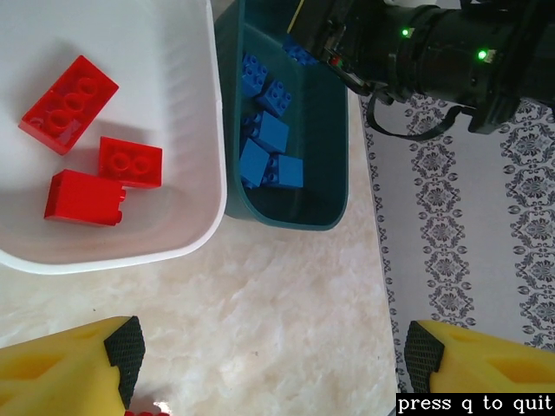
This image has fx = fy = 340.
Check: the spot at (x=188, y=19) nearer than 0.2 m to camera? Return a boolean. false
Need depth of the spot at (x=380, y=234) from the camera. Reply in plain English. Depth: 0.644 m.
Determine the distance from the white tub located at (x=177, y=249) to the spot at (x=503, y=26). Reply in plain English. Roughly 0.239 m in a straight line.
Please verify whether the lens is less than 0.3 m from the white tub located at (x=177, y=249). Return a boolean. true
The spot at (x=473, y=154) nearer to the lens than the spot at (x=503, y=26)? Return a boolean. false
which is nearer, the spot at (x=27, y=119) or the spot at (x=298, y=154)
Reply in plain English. The spot at (x=27, y=119) is the nearer one.
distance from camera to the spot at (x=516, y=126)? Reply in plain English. That's 0.476 m.
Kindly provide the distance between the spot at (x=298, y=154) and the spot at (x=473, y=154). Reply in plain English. Straight line: 0.291 m.
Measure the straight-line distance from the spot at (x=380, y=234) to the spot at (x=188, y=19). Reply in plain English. Best guess: 0.497 m.
